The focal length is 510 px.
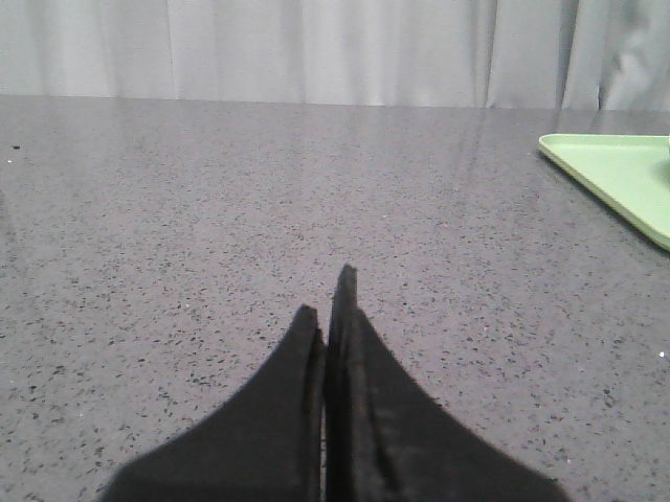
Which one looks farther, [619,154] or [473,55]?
[473,55]

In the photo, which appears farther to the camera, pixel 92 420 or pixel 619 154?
pixel 619 154

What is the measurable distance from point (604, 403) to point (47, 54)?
776 mm

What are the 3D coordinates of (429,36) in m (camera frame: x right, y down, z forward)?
(0.128, -0.262, 0.706)

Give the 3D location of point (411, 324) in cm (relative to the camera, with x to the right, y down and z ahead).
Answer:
(3.8, 4.9, 25.8)

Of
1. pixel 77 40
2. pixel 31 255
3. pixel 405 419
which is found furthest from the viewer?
pixel 77 40

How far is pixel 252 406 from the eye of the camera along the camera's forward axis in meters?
0.07

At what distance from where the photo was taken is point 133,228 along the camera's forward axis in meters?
0.35

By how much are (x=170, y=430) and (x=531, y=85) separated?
0.69 meters

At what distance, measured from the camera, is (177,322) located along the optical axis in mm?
257

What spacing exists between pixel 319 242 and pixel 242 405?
0.26 m

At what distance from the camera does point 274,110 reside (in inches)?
27.35

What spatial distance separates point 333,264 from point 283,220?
7.4 centimetres

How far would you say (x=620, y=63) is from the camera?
729mm

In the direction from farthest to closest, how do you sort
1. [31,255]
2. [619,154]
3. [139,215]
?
[619,154]
[139,215]
[31,255]

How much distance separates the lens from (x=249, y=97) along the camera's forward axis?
0.74m

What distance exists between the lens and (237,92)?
2.418ft

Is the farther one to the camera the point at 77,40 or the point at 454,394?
the point at 77,40

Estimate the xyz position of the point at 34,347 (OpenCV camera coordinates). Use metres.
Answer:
(-0.139, 0.055, 0.238)

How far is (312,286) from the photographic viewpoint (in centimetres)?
28.9

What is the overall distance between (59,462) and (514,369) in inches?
7.28

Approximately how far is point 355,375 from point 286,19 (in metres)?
0.69

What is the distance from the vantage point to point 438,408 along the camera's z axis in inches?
3.04
